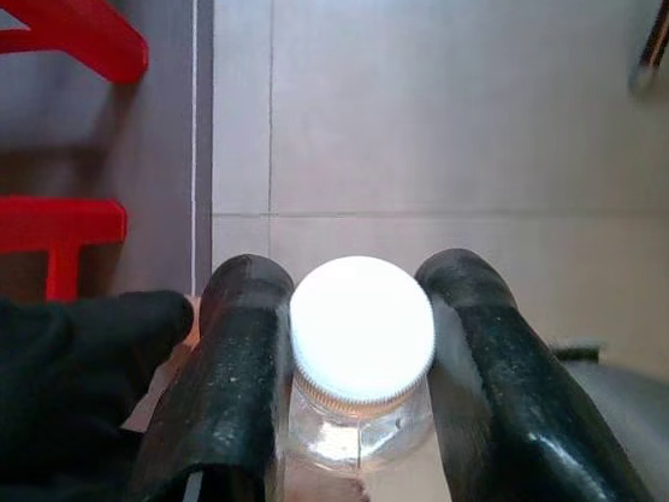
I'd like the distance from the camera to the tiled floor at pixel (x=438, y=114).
about 68.3 centimeters
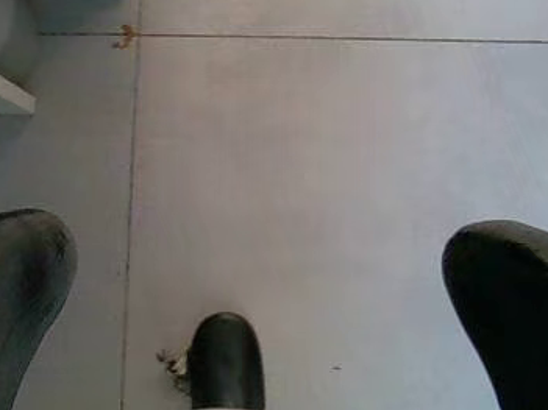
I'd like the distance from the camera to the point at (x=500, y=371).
about 9.6 centimeters
